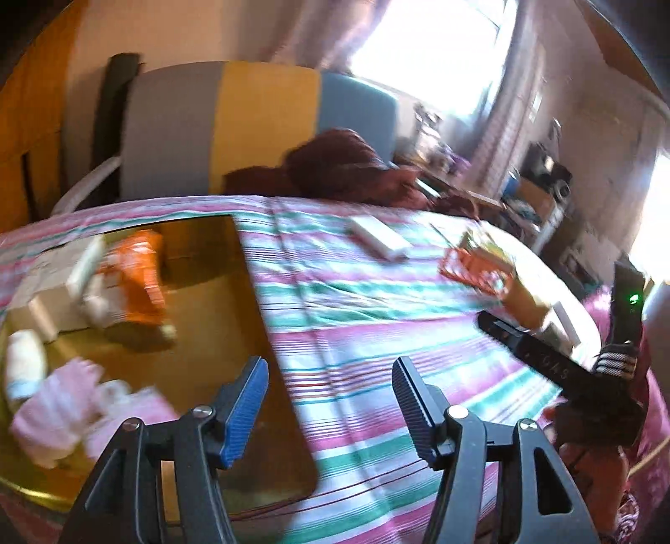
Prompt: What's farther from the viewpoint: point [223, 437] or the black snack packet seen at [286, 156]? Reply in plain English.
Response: There isn't a black snack packet in this view.

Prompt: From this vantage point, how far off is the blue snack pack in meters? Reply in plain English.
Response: No blue snack pack in view, so I can't say.

Prompt: Work out how far the bed seen at [377, 317] is from the camera's viewpoint. Give it in meters. Reply in plain English.
Response: It's 0.273m away.

Prompt: distance camera point [334, 82]
Give it in meters. Reply in plain English.
Response: I'd say 0.765m.

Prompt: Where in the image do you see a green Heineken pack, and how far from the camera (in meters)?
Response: I'd need a view that shows the green Heineken pack, and this one doesn't.

Prompt: Compute the depth of the orange packet in camera coordinates. Give it in meters. Reply in plain English.
Response: 0.172m or so.

Prompt: Distance from point [328, 414] to point [309, 461] in meters? Reply in plain English.
Response: About 0.041m apart.

